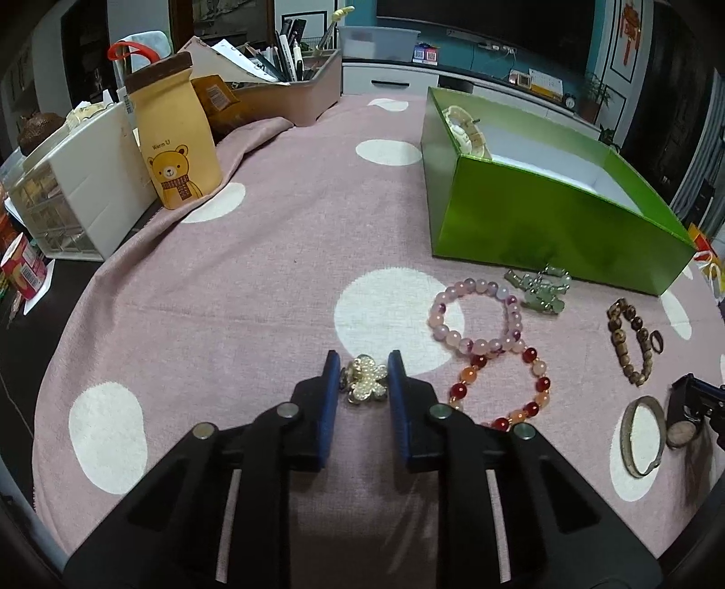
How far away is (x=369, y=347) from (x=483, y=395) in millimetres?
63

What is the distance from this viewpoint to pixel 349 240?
18.4 cm

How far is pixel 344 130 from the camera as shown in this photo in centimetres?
31.2

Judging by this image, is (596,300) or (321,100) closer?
(596,300)

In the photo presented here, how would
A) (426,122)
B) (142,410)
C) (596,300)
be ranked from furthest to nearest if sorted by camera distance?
1. (426,122)
2. (596,300)
3. (142,410)

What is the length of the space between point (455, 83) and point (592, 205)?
6.178 feet

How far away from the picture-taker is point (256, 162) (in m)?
0.255

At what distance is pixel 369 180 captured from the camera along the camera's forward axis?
9.19 inches

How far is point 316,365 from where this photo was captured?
0.130 m

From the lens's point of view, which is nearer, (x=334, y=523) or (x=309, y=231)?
(x=334, y=523)

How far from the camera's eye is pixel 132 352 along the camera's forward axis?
0.122 metres

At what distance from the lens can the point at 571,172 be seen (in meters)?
0.278

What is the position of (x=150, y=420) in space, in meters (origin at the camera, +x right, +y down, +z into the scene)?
(-0.110, 0.069, 0.101)

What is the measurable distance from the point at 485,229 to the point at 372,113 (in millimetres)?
314

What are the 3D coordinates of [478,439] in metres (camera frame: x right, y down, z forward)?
(0.030, 0.040, 0.060)

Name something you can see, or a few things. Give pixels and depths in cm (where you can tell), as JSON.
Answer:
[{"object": "pearl flower brooch", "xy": [365, 381], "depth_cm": 11.6}, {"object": "pink bead bracelet", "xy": [476, 317]}, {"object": "white bracelet", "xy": [467, 129]}, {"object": "open green box", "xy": [544, 227], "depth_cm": 14.2}, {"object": "pen organiser", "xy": [290, 91], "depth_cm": 28.2}, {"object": "red-orange bead bracelet", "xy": [503, 390]}]

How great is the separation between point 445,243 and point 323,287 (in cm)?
7.9

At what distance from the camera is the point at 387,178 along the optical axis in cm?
23.7
